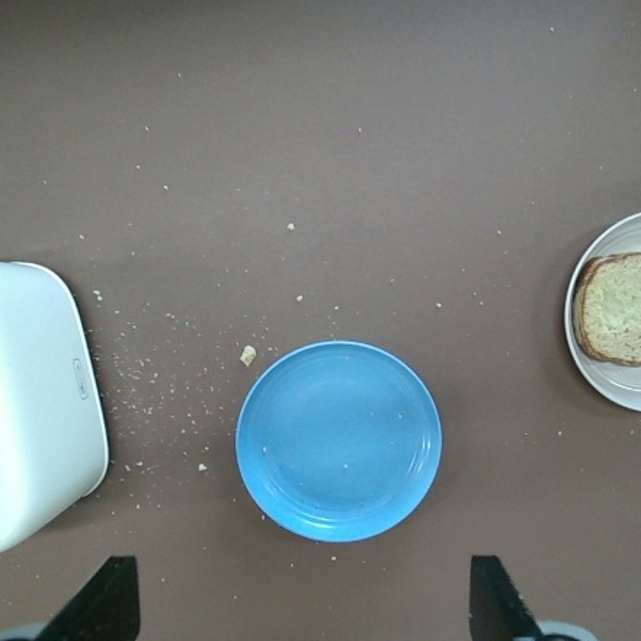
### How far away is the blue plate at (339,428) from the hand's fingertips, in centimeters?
I'd put it at 39.4 cm.

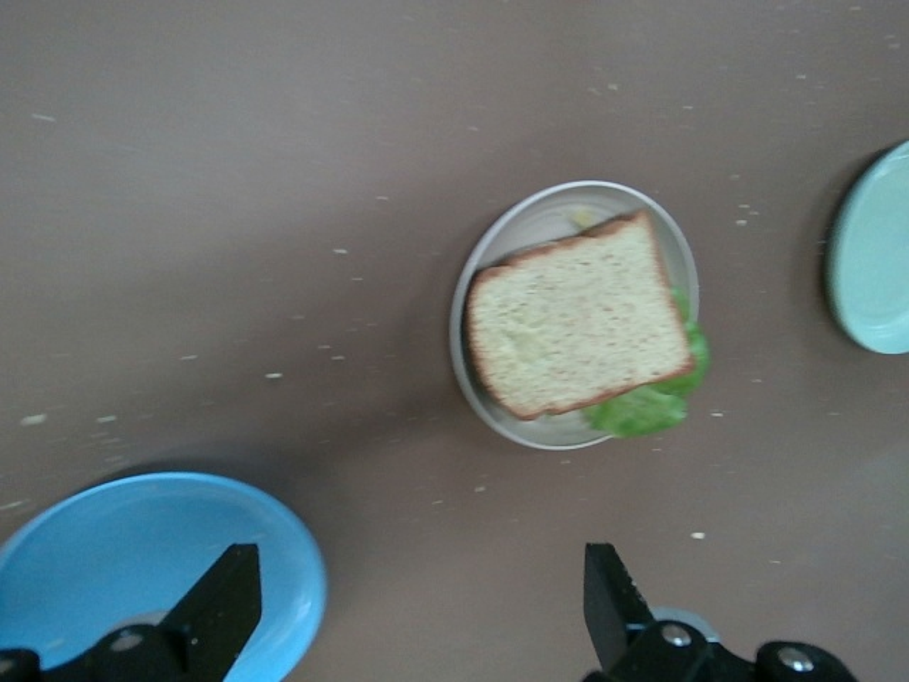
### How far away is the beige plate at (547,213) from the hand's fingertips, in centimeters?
I'd put it at 28.2 cm.

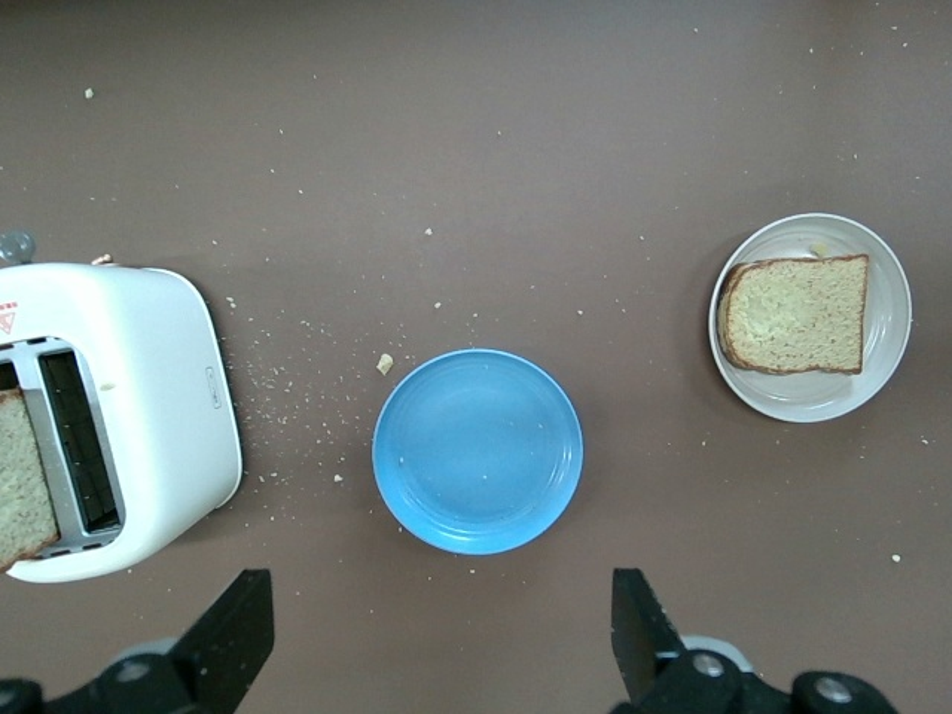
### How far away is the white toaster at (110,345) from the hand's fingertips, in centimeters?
I'd put it at 33.5 cm.

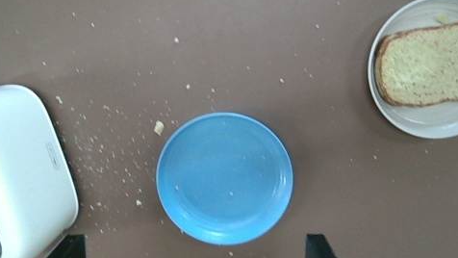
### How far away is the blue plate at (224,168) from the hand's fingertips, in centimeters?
I'd put it at 39.4 cm.

